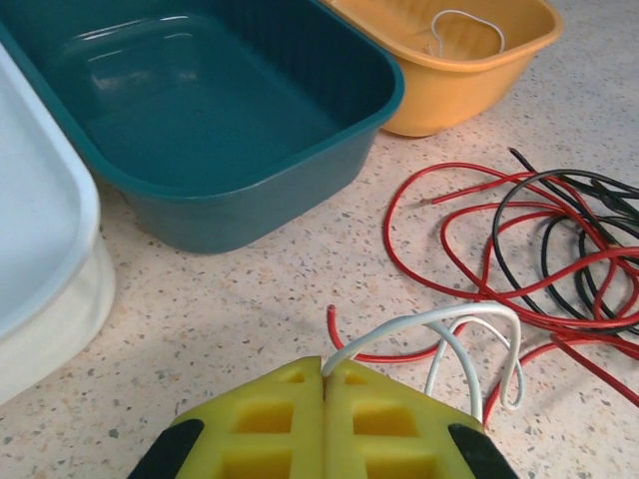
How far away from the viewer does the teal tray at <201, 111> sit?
I'd say 10.4in.
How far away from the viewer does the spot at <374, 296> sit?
I'd say 8.0in.
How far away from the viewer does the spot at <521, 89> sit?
I'd say 13.1in.
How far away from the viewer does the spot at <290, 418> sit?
I'd say 2.8in.
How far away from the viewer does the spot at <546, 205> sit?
I'd say 9.5in.
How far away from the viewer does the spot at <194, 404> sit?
I'd say 6.5in.
